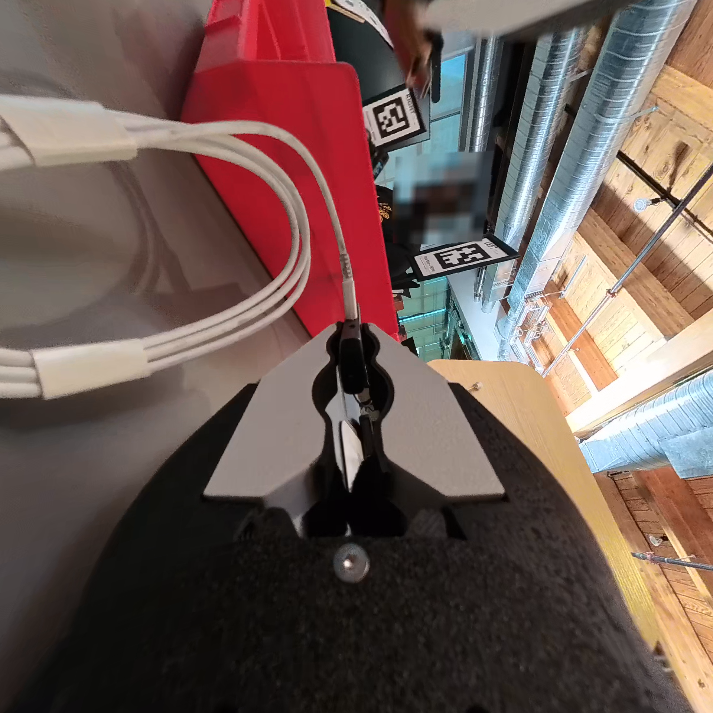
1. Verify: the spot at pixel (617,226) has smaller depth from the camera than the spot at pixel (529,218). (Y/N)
Y
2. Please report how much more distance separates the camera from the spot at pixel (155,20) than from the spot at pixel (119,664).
around 0.13 m
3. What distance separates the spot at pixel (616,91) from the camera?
around 2.22 m
